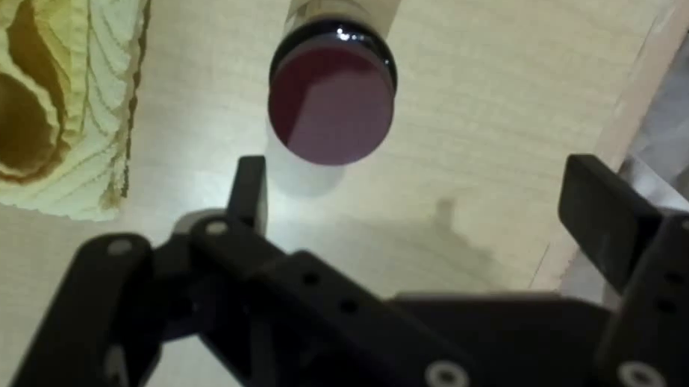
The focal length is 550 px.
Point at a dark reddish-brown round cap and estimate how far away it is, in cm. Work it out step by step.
Pixel: (332, 85)
Endpoints: (325, 164), (336, 39)
Size in the image = √((336 − 325)² + (164 − 39)²) = 125 px
Physical size ≈ 3.9 cm
Distance = focal length × physical size ÷ size in the image = 550 × 3.9 ÷ 125 = 17.2 cm
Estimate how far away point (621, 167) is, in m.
0.298
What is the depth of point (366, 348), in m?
0.075
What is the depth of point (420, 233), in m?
0.292
